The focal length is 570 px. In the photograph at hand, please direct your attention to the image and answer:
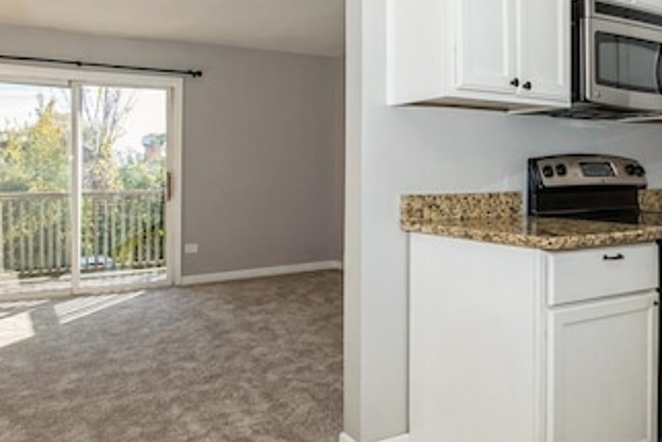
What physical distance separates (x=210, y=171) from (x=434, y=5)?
13.6ft

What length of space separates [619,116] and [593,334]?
130cm

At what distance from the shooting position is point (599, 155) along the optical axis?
9.52 ft

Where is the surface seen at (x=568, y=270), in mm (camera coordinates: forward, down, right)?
(1860, 149, 746)

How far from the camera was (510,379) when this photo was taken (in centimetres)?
194

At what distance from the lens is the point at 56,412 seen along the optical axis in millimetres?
2761

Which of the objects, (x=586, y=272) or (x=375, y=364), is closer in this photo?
(x=586, y=272)

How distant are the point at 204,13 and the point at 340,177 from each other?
2.76m

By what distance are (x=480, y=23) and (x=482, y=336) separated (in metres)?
1.12

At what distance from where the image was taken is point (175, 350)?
3.72 meters

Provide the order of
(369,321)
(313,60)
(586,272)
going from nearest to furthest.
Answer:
1. (586,272)
2. (369,321)
3. (313,60)

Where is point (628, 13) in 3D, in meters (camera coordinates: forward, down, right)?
(2.44, -0.90, 1.27)

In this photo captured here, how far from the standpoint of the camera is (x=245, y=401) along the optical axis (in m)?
2.93

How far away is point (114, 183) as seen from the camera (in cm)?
543

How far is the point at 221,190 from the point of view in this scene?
5.92 m

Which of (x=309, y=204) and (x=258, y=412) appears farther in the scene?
(x=309, y=204)

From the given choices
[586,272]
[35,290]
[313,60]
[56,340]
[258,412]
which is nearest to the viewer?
[586,272]

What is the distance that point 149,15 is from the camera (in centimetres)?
455

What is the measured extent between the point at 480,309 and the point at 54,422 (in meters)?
2.02

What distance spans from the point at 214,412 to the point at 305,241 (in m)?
3.79

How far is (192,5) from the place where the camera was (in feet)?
14.2

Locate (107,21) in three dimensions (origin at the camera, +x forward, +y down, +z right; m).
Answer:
(4.68, -1.73, -1.94)

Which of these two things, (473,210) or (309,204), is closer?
(473,210)
